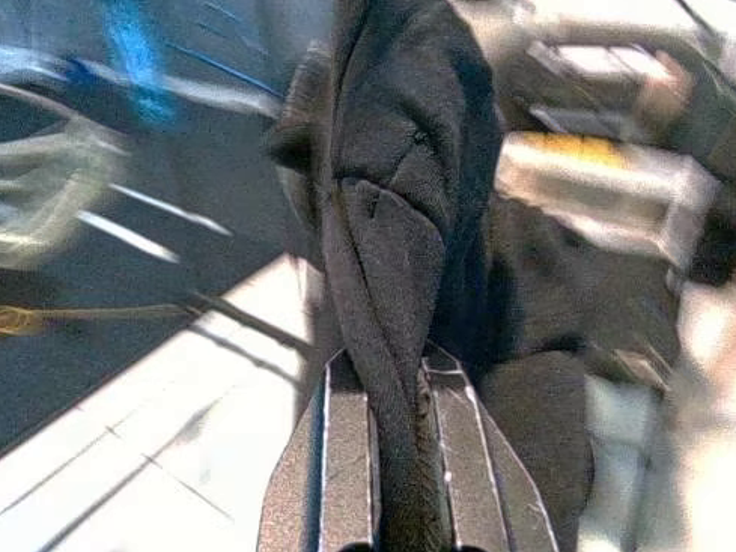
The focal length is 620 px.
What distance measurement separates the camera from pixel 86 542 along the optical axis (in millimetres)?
878

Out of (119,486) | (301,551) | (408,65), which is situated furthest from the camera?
(119,486)

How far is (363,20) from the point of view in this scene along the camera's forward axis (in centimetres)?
12.8

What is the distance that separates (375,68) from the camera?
0.12 metres

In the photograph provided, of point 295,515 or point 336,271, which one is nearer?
point 295,515

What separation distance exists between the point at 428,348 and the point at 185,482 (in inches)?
38.83

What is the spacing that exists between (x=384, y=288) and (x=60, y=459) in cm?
111.5

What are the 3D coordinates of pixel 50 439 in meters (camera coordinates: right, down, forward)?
(-0.573, 0.295, 1.057)

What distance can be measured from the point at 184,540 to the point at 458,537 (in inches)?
36.90

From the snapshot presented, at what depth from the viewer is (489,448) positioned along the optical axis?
7.5cm

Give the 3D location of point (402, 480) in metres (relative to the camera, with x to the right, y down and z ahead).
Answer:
(0.004, 0.025, 0.075)

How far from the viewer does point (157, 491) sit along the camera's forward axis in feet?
3.15

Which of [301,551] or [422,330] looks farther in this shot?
[422,330]

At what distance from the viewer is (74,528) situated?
89.7 cm

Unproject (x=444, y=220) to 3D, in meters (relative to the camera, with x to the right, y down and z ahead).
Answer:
(0.013, -0.010, 0.107)

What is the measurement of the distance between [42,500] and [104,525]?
0.420 ft

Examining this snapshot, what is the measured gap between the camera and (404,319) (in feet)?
0.29

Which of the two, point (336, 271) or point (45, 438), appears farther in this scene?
point (45, 438)

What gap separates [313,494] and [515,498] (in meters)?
0.02

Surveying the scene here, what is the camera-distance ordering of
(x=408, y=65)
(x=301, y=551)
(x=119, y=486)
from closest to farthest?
(x=301, y=551) → (x=408, y=65) → (x=119, y=486)

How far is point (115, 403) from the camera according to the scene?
1.14 metres

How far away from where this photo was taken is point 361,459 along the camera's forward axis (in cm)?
7.2
